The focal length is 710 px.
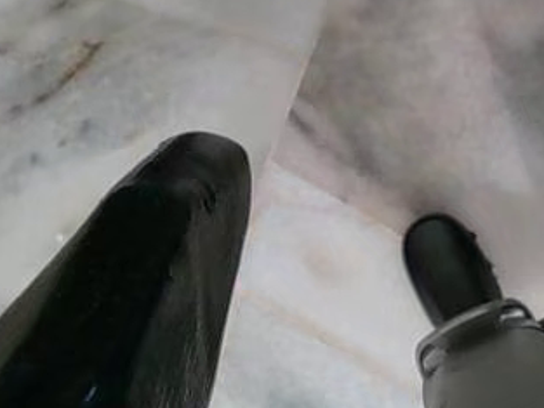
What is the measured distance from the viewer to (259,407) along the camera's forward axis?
682mm

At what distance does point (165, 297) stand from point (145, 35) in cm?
63.1

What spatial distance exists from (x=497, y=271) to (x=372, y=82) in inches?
8.09

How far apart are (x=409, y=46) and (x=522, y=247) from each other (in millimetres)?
209

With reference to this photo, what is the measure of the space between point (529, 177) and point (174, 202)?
59.0 centimetres

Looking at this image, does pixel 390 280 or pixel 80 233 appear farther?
pixel 390 280

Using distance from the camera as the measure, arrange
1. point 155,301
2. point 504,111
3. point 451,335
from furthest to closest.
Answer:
point 504,111 → point 451,335 → point 155,301

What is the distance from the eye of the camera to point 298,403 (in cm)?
67.5

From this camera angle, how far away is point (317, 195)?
651 mm

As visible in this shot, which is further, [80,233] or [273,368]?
[273,368]

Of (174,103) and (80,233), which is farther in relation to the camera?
(174,103)

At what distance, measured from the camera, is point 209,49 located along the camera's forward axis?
656 mm

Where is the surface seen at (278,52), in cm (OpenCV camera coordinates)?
(0.7, -13.8, 64.3)

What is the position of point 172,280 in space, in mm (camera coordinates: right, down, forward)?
(-9, 7, 69)

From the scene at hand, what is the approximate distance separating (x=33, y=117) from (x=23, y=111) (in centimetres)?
1.1

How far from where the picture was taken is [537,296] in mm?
623

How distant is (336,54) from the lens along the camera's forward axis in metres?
0.634

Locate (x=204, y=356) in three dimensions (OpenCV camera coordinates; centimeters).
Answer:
(-0.7, 1.7, 8.5)

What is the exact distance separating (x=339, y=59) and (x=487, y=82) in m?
0.135

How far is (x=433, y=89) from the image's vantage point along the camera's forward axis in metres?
0.621

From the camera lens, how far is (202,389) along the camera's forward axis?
86 millimetres

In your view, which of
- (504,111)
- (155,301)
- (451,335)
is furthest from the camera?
(504,111)

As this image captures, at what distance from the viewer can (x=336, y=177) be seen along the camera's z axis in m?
0.646
